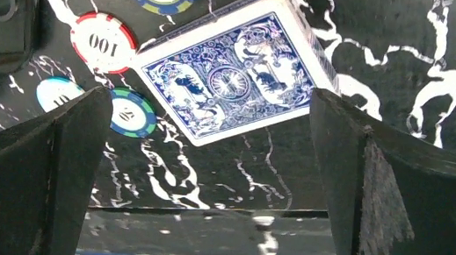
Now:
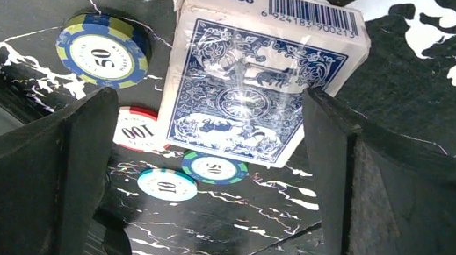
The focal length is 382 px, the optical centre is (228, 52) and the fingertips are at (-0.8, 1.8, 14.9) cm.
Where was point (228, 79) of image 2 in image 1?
[241, 61]
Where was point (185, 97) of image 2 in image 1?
[197, 50]
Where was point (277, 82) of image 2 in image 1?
[266, 86]
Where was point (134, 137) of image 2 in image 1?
[95, 47]
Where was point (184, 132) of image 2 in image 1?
[160, 73]
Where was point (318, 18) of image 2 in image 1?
[325, 69]
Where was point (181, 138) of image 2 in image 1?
[152, 76]
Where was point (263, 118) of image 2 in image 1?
[229, 103]
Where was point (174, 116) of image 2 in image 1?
[170, 56]
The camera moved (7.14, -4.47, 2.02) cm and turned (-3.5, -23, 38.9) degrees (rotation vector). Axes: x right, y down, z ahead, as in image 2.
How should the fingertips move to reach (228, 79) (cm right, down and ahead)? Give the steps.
Match in image 1: (241, 61)
Lens distortion: small
With the camera's turn undone = (241, 61) rotated by (3.5, 23, -38.9) degrees = (388, -26)
Disparity in x = 388 − 228 = 160 px
Pixels from centre = 388 − 228 = 160 px
Depth = (focal length × move right − pixels from centre × move ahead) / disparity = (382 × 7.14 − 160 × 2.02) / 160 = (2727.48 − 323.2) / 160 = 2404.28 / 160 = 15.0 cm
Right of the camera = (x − centre x) × depth / focal length = (228 − 228) × 15.0 / 382 = 0.0 cm
Down from the camera = (y − centre y) × depth / focal length = (79 − 52) × 15.0 / 382 = 1.1 cm
From the fingertips = (right, down, depth) − fingertips = (0.0, 1.1, 15.0) − (-0.8, 1.8, 14.9) = (0.8, -0.7, 0.1) cm
If I closed now, would that point be between the fingertips? maybe
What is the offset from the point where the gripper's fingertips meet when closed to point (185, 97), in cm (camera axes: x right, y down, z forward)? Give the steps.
Match in image 1: (197, 50)
Lens distortion: small
With the camera's turn undone = (197, 50) rotated by (3.5, 23, -38.9) degrees = (341, -4)
Disparity in x = 341 − 185 = 156 px
Pixels from centre = 341 − 228 = 113 px
Depth = (focal length × move right − pixels from centre × move ahead) / disparity = (382 × 7.14 − 113 × 2.02) / 156 = (2727.48 − 228.26) / 156 = 2499.22 / 156 = 16.0 cm
Right of the camera = (x − centre x) × depth / focal length = (185 − 228) × 16.0 / 382 = -1.8 cm
Down from the camera = (y − centre y) × depth / focal length = (97 − 52) × 16.0 / 382 = 1.9 cm
From the fingertips = (right, down, depth) − fingertips = (-1.8, 1.9, 16.0) − (-0.8, 1.8, 14.9) = (-1.0, 0.1, 1.1) cm
If I closed now, would that point be between the fingertips? maybe
